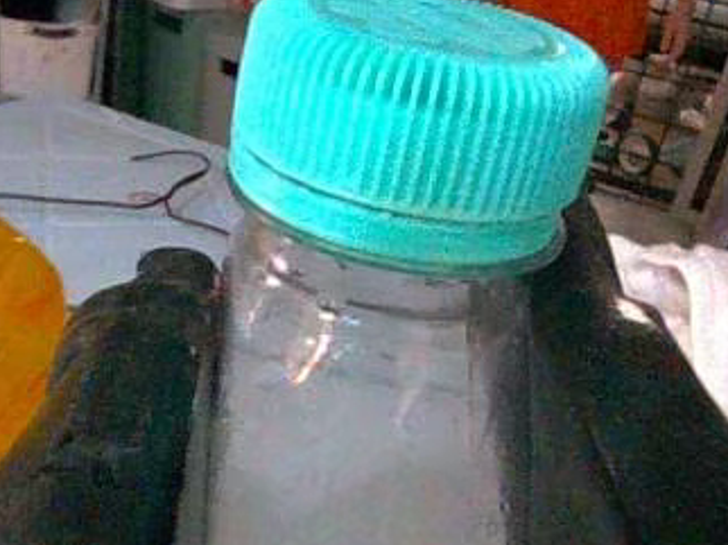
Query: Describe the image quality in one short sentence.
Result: The image is grainy and somewhat soft, with oversaturated colours and blotchy detail.
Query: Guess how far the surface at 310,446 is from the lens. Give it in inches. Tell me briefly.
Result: 3.4 inches from the camera.
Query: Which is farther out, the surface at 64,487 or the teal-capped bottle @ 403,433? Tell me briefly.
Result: I think the teal-capped bottle @ 403,433.
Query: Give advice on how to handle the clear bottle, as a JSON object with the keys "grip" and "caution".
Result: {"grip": "hold it gently around the sides of the body", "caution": "avoid squeezing hard, as thin plastic can dent"}
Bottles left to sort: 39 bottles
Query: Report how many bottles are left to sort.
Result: 39 bottles
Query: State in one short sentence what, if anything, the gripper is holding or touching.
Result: The gripper appears to be holding a clear plastic bottle with a teal cap between its dark fingers.
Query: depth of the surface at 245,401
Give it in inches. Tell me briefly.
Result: It's 3.4 inches away.
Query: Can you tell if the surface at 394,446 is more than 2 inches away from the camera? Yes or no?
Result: Yes
